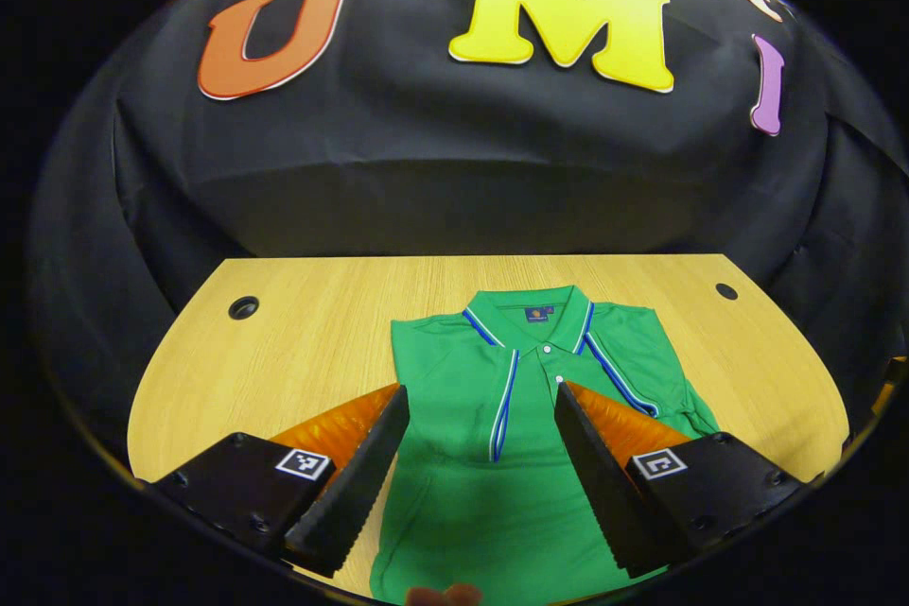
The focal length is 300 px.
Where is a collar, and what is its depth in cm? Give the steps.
Pixel: (505, 333)
Edges: (463, 312), (589, 320)
Span in the image = √((589 - 463)² + (320 - 312)²) = 126 px
Actual span ≈ 16.1 cm
Depth = focal length × actual span / span in the image = 300 × 16.1 / 126 = 38.3 cm
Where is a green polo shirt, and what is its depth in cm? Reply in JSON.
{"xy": [484, 410], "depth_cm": 26.0}
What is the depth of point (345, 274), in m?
0.429
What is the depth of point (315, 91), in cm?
29.5
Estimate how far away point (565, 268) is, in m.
0.480
